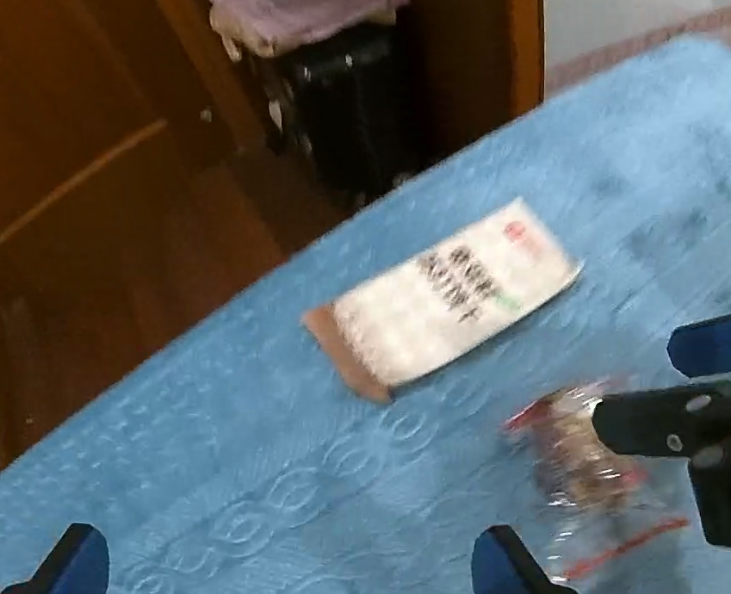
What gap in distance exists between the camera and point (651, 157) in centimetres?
28.5

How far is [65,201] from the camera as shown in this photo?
118.8cm

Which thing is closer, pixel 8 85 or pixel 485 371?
pixel 485 371

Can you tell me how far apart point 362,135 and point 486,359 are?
2.709 ft

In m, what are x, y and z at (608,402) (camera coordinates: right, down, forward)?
(0.074, 0.028, 0.146)

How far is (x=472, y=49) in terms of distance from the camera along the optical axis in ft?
2.633

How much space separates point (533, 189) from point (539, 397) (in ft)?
0.396

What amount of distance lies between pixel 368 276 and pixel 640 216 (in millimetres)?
156

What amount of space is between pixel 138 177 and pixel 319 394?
4.012ft

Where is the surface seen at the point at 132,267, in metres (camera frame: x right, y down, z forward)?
(-0.578, -0.089, 1.241)

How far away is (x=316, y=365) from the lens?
0.833 feet

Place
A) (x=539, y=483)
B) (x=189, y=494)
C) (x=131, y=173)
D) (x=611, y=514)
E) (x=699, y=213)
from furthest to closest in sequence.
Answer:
(x=131, y=173)
(x=699, y=213)
(x=189, y=494)
(x=539, y=483)
(x=611, y=514)

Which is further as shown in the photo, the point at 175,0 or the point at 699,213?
the point at 175,0

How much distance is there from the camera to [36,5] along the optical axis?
2.688 ft

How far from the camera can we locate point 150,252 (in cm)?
124.9

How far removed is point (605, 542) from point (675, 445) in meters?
0.101

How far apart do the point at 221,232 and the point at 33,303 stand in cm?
58.7

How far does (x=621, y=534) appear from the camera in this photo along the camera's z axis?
189mm

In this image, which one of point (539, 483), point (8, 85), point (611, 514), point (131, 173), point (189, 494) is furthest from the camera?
point (131, 173)

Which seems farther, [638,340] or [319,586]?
[638,340]

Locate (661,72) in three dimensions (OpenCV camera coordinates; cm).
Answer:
(22.2, -17.3, 32.3)

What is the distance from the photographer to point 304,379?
0.251 metres

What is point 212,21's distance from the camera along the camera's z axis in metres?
1.009
